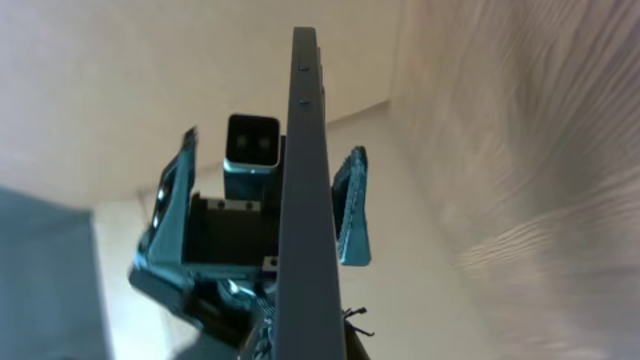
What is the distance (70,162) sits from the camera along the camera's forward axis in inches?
30.77

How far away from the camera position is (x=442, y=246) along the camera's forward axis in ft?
3.140

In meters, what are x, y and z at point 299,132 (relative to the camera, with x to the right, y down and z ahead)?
(-0.005, -0.012, 0.113)

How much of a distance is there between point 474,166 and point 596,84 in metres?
0.313

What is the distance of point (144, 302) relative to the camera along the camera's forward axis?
0.984 m

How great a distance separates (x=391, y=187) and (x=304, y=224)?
937mm

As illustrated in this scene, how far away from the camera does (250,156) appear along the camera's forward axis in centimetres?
32.8

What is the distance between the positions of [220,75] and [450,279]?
629 millimetres

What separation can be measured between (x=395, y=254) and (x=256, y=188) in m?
0.694

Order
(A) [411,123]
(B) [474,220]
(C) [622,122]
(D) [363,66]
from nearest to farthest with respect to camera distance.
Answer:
(C) [622,122]
(B) [474,220]
(D) [363,66]
(A) [411,123]

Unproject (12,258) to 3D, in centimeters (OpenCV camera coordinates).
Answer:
(-160.2, 40.7, 223.1)

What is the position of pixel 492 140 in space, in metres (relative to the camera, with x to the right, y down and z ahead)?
(0.217, -0.049, 0.545)

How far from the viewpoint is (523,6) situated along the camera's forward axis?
378mm

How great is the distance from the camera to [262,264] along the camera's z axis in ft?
0.897

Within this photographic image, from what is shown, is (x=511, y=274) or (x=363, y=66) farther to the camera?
(x=363, y=66)

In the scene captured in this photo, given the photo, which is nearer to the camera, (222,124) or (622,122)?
(622,122)

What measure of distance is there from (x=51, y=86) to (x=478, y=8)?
1.804 ft

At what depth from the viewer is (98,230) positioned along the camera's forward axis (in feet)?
3.451

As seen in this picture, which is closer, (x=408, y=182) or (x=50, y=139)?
(x=50, y=139)

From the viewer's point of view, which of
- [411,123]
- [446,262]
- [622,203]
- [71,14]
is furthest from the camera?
[446,262]

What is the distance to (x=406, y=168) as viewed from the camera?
101.3 cm

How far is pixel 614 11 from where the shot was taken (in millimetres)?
288

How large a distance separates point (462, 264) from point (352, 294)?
0.799 feet
